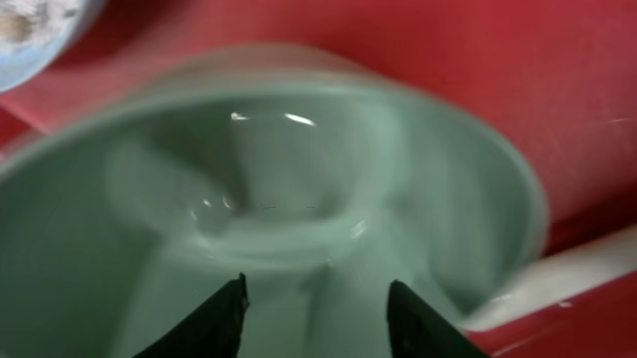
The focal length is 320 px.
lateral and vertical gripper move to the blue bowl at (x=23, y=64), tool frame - left: 10.9 centimeters, up: 6.0 centimeters
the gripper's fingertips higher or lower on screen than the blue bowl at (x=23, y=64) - lower
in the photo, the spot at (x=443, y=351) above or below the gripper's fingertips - below
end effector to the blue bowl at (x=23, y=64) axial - 5.4 centimeters
